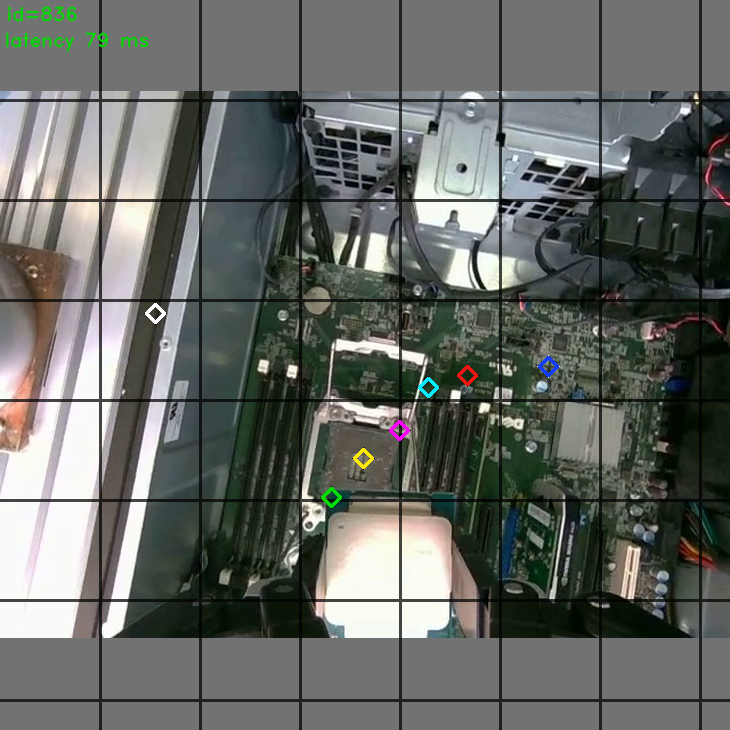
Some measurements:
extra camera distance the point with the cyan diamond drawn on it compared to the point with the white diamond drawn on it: 148 millimeters.
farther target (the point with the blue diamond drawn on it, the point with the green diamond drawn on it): The point with the blue diamond drawn on it.
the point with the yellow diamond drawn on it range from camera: 325 millimeters.
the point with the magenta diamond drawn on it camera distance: 323 millimeters.
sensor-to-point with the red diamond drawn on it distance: 331 millimeters.
